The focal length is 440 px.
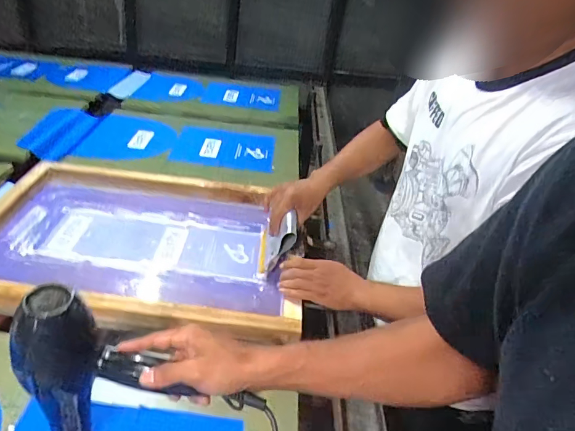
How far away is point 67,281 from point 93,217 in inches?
7.34

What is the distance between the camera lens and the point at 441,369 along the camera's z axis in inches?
16.84

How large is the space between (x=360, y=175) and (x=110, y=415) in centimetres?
65.1

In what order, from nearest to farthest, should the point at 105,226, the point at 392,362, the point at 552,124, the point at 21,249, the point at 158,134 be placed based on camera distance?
1. the point at 392,362
2. the point at 552,124
3. the point at 21,249
4. the point at 105,226
5. the point at 158,134

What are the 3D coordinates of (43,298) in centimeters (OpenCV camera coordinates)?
(-24.6, 8.4, 42.5)

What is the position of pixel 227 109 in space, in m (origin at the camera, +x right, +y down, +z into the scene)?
(-0.219, -0.384, 1.568)

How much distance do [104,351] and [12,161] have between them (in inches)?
33.42

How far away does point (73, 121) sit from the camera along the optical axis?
4.489 feet

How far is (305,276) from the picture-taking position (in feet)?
2.524

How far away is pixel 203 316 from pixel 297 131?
95.0cm

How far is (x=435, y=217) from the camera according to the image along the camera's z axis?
2.295 feet

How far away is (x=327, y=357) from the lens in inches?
17.95

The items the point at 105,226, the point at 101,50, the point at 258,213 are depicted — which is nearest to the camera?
the point at 105,226

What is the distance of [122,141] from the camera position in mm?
1408

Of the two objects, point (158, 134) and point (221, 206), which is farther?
point (158, 134)

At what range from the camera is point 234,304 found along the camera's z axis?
81.9 cm

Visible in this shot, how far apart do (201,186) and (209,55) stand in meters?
1.579

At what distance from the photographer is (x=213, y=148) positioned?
1.313 metres

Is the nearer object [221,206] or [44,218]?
[44,218]

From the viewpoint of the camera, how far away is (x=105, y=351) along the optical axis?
0.465m

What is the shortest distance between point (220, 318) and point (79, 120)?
98.4cm

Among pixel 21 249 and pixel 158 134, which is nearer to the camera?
pixel 21 249

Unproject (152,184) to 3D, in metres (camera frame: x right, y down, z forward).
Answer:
(-0.331, -0.076, 1.050)
